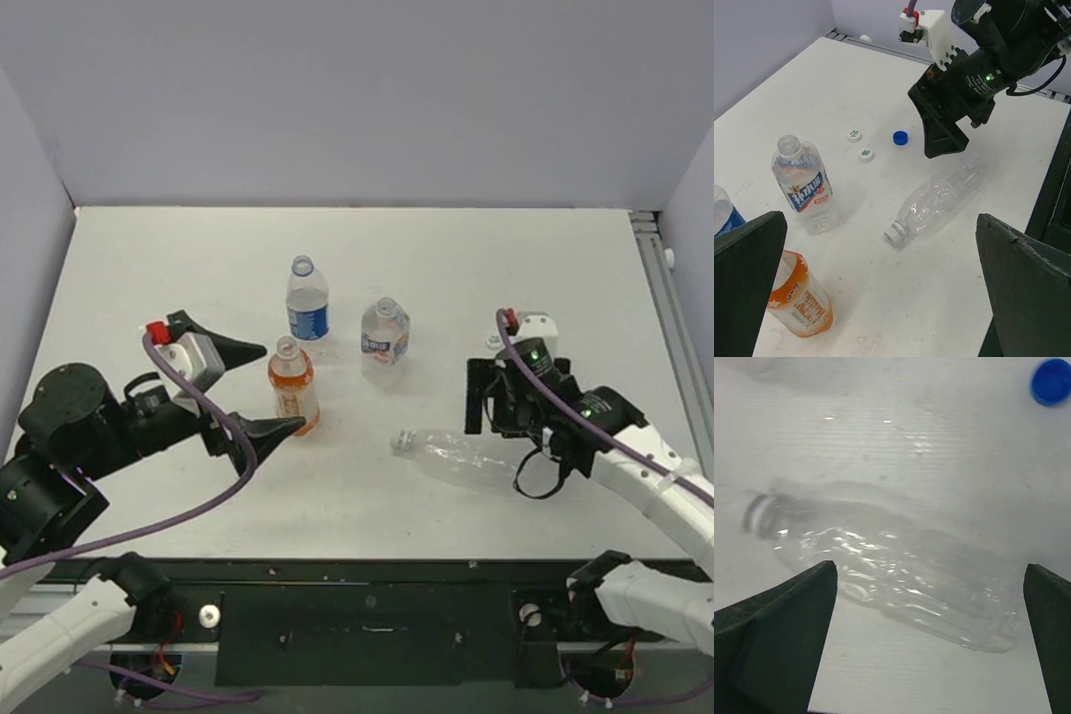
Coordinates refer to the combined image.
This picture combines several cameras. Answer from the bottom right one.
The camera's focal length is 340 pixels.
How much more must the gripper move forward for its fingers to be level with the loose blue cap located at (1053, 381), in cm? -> 15 centimeters
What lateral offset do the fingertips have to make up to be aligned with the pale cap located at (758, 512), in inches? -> 6 inches to the left
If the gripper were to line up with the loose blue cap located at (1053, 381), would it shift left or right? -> right
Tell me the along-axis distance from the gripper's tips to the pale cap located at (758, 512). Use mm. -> 103 millimeters
